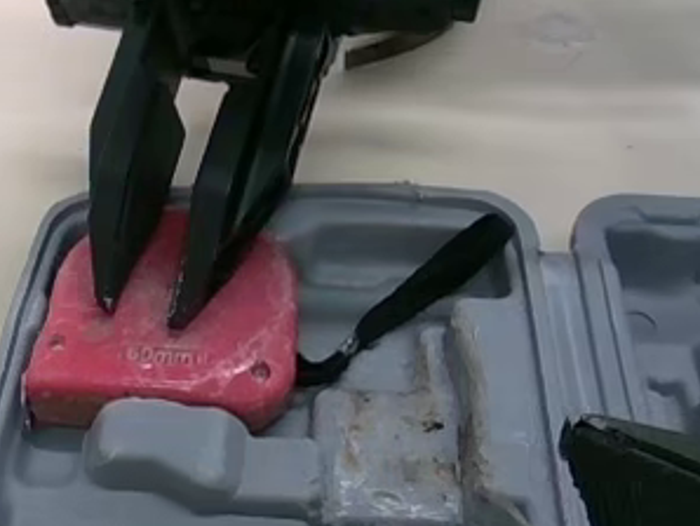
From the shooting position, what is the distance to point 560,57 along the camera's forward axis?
32.9 cm

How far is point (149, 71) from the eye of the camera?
209mm

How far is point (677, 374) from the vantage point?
211 millimetres

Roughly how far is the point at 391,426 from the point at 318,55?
0.283ft

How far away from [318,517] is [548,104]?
0.173 meters

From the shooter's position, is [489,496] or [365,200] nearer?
[489,496]

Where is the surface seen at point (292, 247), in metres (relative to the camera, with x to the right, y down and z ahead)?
(-0.015, -0.003, 0.227)

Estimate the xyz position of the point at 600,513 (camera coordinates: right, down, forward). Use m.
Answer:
(0.026, 0.027, 0.100)

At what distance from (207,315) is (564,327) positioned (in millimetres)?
77

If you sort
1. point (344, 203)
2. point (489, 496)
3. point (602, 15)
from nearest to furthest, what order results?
point (489, 496) < point (344, 203) < point (602, 15)

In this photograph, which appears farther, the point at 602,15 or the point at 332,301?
the point at 602,15

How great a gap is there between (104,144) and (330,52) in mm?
59

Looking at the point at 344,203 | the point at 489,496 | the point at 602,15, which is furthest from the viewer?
the point at 602,15

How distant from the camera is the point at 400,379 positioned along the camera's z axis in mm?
214

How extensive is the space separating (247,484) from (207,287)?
0.151 ft

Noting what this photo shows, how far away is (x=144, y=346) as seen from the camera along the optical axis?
0.197 metres

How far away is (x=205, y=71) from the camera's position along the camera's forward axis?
223 mm

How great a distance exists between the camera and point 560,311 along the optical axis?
209mm

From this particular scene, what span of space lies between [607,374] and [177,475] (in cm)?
9.1

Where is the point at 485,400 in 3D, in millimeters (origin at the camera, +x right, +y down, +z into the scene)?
(27, 29, 194)

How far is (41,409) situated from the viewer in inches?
7.56

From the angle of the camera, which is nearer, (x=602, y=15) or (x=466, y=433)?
(x=466, y=433)

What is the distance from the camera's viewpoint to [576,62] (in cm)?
32.8
